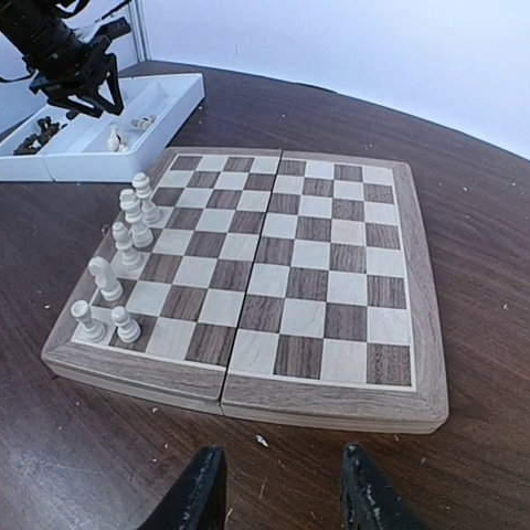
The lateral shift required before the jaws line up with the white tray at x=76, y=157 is 242 millimeters left.
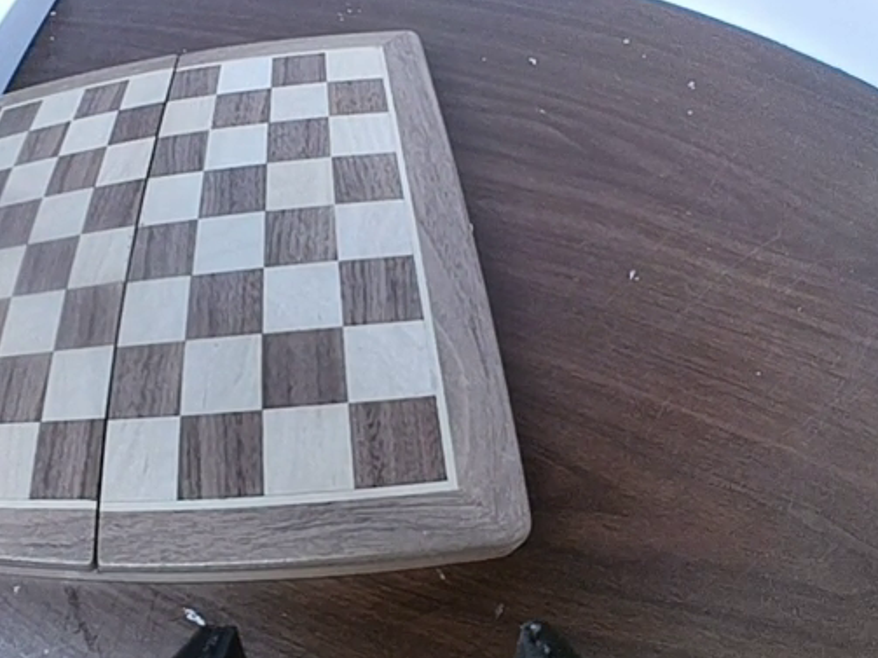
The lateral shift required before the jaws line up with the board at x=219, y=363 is 55 millimeters left.
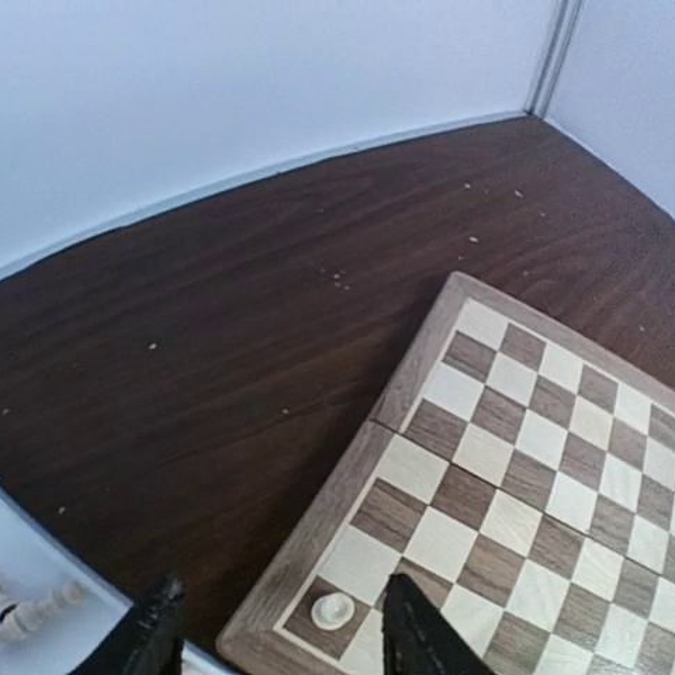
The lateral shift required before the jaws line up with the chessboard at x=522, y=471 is 132 millimeters right.
